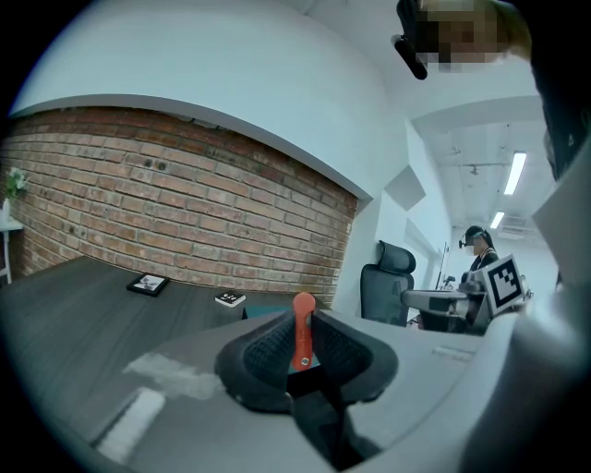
**Question:** Depth estimate for the slim orange-red utility knife @ (302, 333), please. Give it in m. Leave out the unit.
**Answer:** 0.101

**Question:** Depth estimate for point (187, 281), please. Give it in m. Leave out the unit.
**Answer:** 0.472

**Question:** Depth estimate for point (207, 325), please. Give it in m. Leave out the unit.
**Answer:** 0.311

**Question:** Depth estimate for point (263, 298), please. Give it in m. Leave out the unit.
**Answer:** 0.573

**Question:** Depth estimate for point (404, 252), please. Give it in m. Leave out the unit.
**Answer:** 0.718

